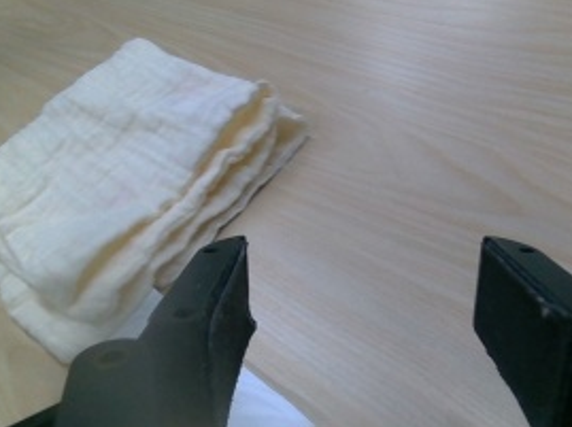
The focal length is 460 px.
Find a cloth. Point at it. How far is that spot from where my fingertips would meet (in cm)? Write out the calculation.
Where the fingertips would meet: at (359, 268), depth ≈ 11.2 cm
Cloth: at (111, 188), depth ≈ 21.6 cm
Ahead = object depth - fingertip depth = 21.6 - 11.2 = 10.4 cm
Right of the fingertips ≈ -10.8 cm
Down from the fingertips ≈ -3.2 cm
Distance = sqrt(ahead^2 + right^2 + down^2) = sqrt(10.4^2 + (-10.8)^2 + (-3.2)^2) = 15.3 cm
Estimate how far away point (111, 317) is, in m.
0.18
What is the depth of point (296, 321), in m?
0.18
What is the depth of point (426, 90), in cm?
24.4
